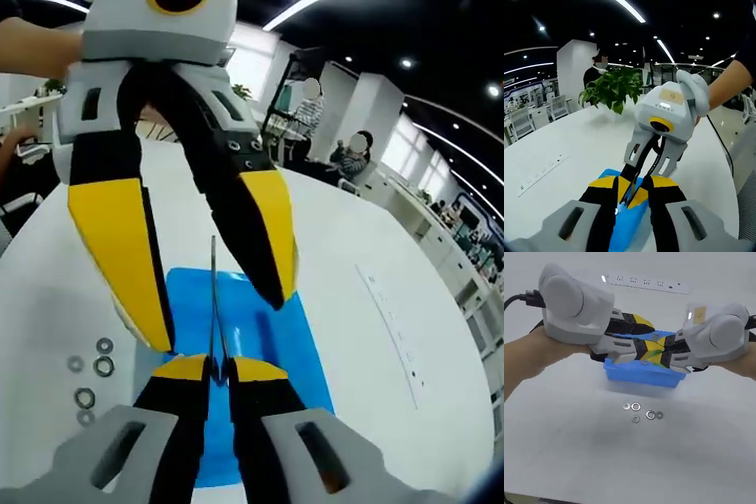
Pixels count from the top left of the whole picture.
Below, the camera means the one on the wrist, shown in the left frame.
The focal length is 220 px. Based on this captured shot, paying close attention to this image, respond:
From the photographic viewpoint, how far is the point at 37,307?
13.4 centimetres

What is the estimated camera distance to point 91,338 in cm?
14.7

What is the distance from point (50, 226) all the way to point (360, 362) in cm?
45.3

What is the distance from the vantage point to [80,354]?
132 millimetres

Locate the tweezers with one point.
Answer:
[212, 295]

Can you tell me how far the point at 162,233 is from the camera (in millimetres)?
281

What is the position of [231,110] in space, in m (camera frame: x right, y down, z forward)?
(-0.007, -0.063, 0.085)

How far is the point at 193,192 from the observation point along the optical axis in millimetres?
389

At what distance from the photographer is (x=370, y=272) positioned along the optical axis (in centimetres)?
41.1

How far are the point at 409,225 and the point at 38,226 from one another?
382.1 cm

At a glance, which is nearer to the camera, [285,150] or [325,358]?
[325,358]

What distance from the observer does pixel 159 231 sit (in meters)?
0.28

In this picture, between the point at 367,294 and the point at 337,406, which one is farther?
the point at 367,294

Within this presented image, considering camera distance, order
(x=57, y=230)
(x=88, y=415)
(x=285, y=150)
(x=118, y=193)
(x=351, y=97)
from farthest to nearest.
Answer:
(x=351, y=97), (x=285, y=150), (x=57, y=230), (x=88, y=415), (x=118, y=193)

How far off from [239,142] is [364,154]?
219.8cm

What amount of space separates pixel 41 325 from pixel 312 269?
0.36m

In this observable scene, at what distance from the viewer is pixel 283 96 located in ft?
4.83

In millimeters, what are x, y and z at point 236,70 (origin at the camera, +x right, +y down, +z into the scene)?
(-138, -3325, 3033)
